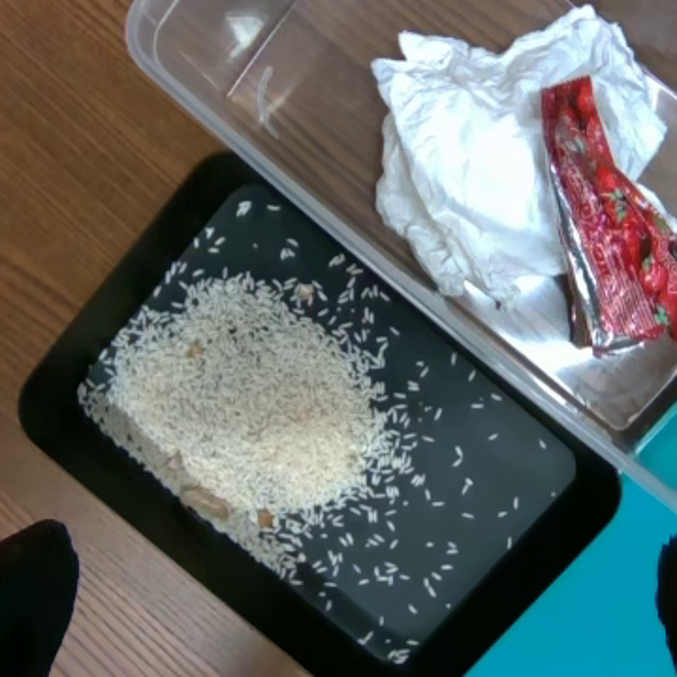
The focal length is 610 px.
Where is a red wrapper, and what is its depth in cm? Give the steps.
Location: (629, 271)
Endpoints: (566, 84), (651, 339)
Span in the image = sqrt((651 - 566)^2 + (339 - 84)^2) = 269 px
Actual span ≈ 12.8 cm
Distance from the camera = focal length * actual span / span in the image = 610 * 12.8 / 269 = 29.0 cm
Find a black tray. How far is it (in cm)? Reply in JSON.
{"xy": [457, 627], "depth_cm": 34.7}
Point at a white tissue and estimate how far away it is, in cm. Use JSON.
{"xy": [467, 204], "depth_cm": 30.4}
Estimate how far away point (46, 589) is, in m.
0.087
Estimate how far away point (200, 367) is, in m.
0.347
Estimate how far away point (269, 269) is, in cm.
34.0
